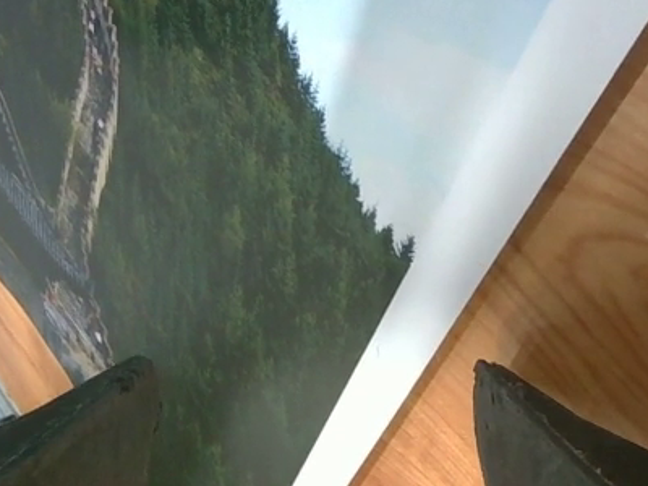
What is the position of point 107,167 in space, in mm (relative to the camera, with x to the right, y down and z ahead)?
(-79, -27, 260)

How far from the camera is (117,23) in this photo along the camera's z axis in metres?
0.224

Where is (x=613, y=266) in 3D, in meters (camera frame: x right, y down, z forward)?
(0.052, 0.004, 0.122)

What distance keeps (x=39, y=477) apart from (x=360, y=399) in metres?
0.106

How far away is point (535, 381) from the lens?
143 millimetres

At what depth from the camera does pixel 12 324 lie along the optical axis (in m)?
0.424

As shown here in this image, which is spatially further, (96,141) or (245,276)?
(96,141)

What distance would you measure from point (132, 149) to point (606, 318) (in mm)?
171

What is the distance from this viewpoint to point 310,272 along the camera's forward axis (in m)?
0.187

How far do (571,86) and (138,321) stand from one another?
20.8 centimetres

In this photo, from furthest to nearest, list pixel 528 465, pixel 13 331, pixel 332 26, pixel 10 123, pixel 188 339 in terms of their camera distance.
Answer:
1. pixel 13 331
2. pixel 10 123
3. pixel 188 339
4. pixel 332 26
5. pixel 528 465

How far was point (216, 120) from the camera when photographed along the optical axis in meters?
0.199

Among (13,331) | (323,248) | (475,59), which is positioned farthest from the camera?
(13,331)

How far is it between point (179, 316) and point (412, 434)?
0.108m

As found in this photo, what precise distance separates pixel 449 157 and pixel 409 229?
0.021 metres

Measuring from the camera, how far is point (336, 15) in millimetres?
153

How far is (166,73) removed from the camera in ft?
0.692

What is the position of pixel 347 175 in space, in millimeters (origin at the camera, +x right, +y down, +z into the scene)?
(6, -16, 165)

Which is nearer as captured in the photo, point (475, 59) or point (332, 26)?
point (475, 59)

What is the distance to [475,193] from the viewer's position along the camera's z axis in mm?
139

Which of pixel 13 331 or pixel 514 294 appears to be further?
pixel 13 331

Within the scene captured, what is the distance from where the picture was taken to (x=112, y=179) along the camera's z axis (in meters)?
0.260
